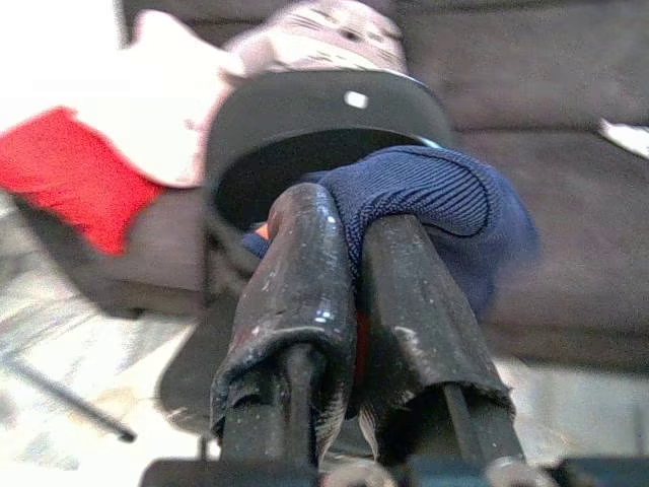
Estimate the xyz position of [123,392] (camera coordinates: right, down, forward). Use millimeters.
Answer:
(-536, 413, 1092)

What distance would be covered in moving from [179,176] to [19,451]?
772 millimetres

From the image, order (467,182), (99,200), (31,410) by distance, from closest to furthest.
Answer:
(467,182), (99,200), (31,410)

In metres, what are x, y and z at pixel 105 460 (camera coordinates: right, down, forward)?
(-0.506, 0.517, 0.949)

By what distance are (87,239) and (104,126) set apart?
0.26 metres

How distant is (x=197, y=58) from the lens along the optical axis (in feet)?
3.29

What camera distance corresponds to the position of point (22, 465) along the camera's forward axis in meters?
0.96

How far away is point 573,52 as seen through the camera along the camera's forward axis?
3.167ft

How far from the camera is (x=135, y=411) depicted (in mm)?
1041

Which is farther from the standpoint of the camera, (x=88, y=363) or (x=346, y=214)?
(x=88, y=363)

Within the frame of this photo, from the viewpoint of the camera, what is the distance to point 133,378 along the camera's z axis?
3.679 ft

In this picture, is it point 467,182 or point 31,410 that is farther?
point 31,410

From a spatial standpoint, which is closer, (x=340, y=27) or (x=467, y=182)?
(x=467, y=182)

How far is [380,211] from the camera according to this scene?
7.2 cm

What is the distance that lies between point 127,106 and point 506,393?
99.3 centimetres

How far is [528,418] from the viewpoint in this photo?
0.92m

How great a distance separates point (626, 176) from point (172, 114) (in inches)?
38.85

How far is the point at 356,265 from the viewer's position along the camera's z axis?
67mm

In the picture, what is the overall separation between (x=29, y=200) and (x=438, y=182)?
3.442 feet

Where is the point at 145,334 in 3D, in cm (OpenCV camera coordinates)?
(-54.5, 29.6, 125.0)

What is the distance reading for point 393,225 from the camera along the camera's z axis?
0.07 meters

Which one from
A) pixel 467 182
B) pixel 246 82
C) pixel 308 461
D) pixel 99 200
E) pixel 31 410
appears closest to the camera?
pixel 308 461

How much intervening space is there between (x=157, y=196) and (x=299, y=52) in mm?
480
